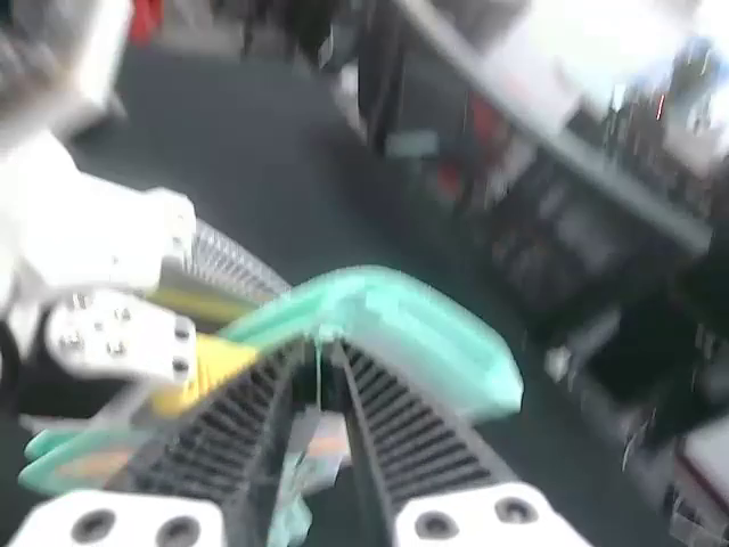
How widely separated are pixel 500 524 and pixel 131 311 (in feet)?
0.34

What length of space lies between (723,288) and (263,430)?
1596mm

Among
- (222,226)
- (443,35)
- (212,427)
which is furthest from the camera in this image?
(443,35)

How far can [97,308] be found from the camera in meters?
0.13

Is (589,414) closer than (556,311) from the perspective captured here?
Yes

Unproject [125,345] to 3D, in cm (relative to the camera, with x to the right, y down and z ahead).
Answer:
(-5.8, 2.0, 13.1)

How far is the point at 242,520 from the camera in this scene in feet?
0.26

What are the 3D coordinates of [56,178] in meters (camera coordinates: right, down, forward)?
(-0.078, -0.023, 0.135)

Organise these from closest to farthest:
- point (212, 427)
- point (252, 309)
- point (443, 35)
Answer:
point (212, 427) → point (252, 309) → point (443, 35)

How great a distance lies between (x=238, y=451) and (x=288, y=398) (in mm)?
26

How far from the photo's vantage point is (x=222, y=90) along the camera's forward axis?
627 millimetres

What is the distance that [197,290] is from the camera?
0.19m

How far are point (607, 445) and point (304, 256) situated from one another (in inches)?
13.61

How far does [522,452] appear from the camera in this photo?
45.4 cm

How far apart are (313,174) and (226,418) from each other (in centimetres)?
51.4

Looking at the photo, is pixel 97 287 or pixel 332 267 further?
pixel 332 267

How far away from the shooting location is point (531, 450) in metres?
0.46

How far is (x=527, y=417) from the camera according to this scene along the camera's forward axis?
485 mm

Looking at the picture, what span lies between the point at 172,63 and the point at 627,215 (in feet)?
1.86

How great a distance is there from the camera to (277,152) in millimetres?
593

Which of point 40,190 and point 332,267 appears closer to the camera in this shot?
point 40,190

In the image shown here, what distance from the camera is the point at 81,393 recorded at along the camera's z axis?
0.13 m

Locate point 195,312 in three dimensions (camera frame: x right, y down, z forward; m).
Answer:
(-0.064, 0.018, 0.206)
